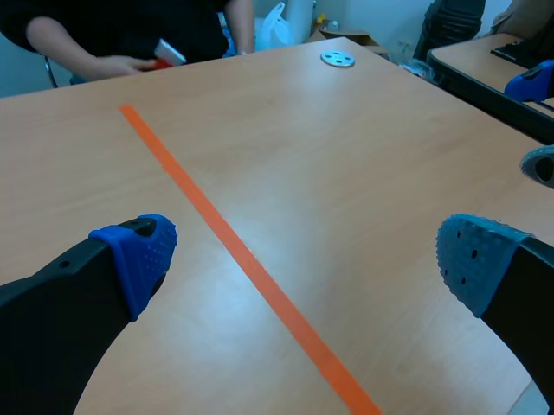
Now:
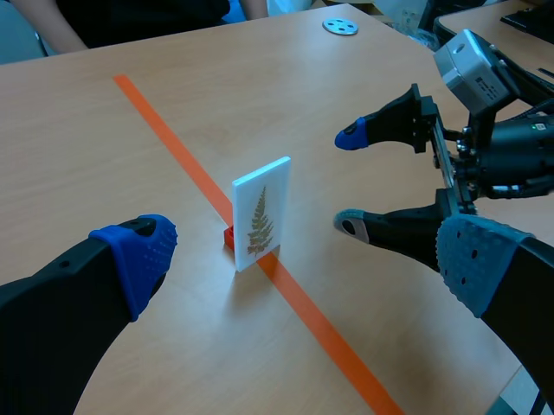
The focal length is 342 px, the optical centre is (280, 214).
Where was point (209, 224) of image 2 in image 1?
[210, 249]
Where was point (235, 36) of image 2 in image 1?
[236, 68]
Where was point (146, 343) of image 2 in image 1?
[145, 370]
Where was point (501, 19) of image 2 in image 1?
[491, 51]
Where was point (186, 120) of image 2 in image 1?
[188, 148]
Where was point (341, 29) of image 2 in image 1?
[338, 61]
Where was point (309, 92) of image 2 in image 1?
[308, 121]
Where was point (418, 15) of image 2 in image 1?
[412, 45]
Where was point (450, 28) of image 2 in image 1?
[443, 60]
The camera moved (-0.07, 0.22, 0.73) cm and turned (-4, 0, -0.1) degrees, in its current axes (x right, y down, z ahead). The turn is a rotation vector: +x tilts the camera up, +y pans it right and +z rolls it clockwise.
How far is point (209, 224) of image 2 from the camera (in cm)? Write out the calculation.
Same point in image 1: (210, 249)
Lens distortion: small
With the camera's turn undone = (210, 249) rotated by (4, 0, 0.1) degrees = (210, 225)
Shift in x = 210 - 209 = 1 px, too small to triangulate
Depth by eye: about 35.2 cm
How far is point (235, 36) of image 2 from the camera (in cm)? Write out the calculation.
Same point in image 1: (236, 68)
Lens distortion: small
With the camera's turn undone = (236, 68) rotated by (4, 0, 0.1) degrees = (235, 39)
Shift in y = 39 - 36 = 3 px, too small to triangulate
Depth by eye: about 59.6 cm
